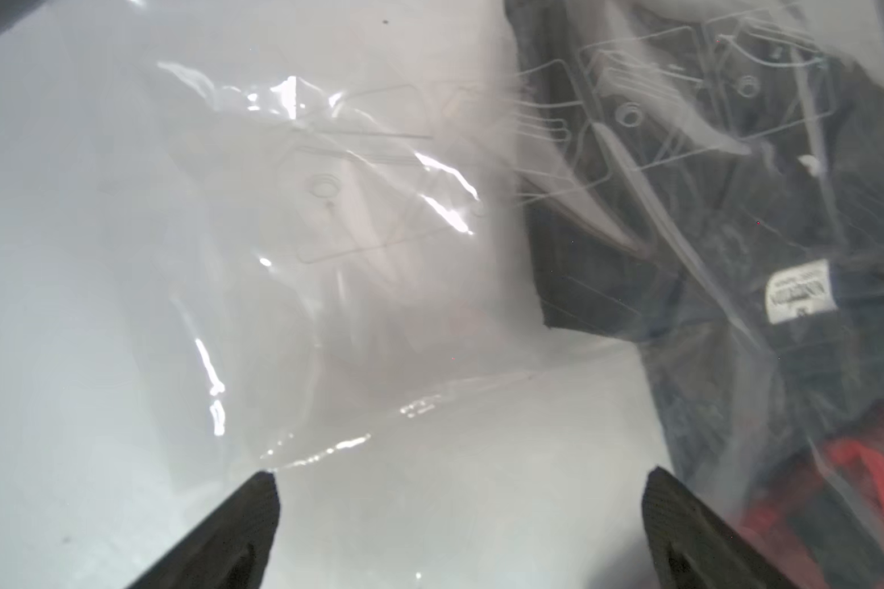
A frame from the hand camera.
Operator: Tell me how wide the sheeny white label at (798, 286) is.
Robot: 2.0 cm.
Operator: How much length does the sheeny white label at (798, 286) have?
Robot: 3.0 cm.
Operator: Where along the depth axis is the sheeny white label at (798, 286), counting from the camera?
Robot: 15.8 cm.
